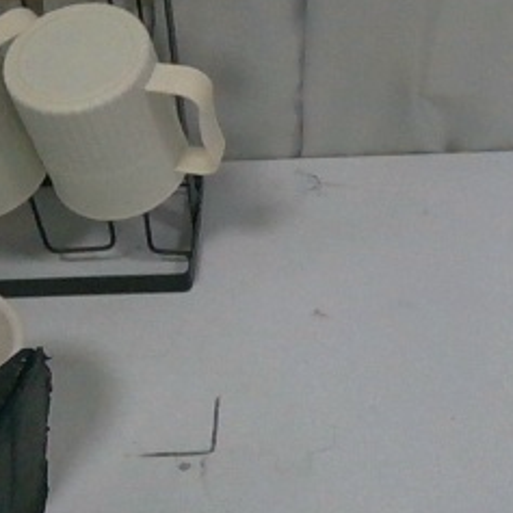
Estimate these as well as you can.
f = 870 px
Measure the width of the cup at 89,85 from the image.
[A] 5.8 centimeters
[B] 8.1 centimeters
B

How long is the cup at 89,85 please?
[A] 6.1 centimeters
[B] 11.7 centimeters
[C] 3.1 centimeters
B

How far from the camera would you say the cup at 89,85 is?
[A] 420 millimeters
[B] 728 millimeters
A

